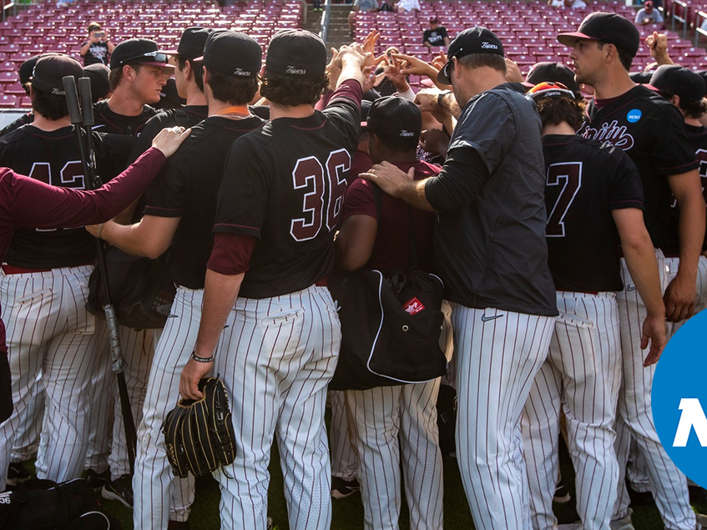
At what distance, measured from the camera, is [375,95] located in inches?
180

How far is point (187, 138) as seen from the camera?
2850 millimetres

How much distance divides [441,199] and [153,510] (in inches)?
64.0

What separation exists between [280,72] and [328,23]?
15.1m

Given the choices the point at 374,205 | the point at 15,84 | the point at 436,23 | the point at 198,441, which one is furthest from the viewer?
the point at 436,23

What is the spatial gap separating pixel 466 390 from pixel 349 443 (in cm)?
122

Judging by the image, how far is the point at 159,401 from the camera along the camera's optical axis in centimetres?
300

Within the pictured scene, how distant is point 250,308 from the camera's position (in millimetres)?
2762

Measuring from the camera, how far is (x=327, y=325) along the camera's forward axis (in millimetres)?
2838

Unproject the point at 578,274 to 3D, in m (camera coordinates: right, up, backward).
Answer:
(0.91, -0.04, -3.16)

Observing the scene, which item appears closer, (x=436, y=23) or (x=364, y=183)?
(x=364, y=183)

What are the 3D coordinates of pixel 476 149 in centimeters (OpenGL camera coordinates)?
(44, 41, -277)

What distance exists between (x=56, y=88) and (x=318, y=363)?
1651 mm

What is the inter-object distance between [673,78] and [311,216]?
7.07 ft

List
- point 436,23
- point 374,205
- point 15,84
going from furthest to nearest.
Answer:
point 436,23 > point 15,84 > point 374,205

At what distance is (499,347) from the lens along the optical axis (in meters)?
2.89

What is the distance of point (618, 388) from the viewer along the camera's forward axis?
10.7ft

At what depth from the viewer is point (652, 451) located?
10.9ft

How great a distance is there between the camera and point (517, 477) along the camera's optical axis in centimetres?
298

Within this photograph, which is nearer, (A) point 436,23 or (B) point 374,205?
(B) point 374,205

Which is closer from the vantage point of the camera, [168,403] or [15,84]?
[168,403]

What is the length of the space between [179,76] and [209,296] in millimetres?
1280

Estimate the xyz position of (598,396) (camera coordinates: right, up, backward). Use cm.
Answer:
(100, -54, -316)
